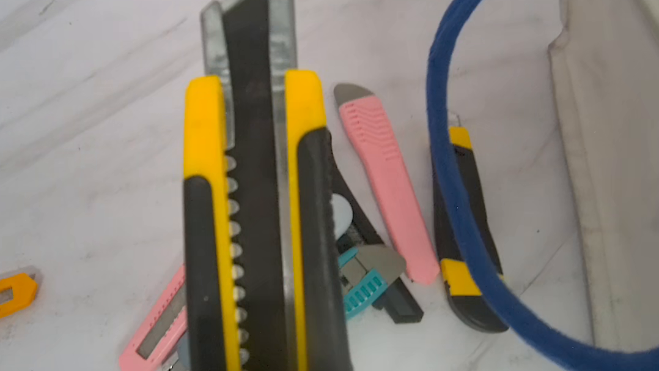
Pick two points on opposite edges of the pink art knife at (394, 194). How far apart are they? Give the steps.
Real span ~ 15.6 cm
Edges: (349, 83), (431, 281)
Apparent span = sqrt((431 - 349)**2 + (281 - 83)**2) = 214 px
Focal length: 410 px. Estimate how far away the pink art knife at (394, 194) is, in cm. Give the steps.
Depth = focal length * real span / apparent span = 410 * 15.6 / 214 = 29.9 cm
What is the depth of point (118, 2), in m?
0.391
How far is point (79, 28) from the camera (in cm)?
38.1
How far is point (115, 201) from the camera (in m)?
0.320
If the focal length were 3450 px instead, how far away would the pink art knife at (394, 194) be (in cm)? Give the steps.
Depth = focal length * real span / apparent span = 3450 * 15.6 / 214 = 251.5 cm
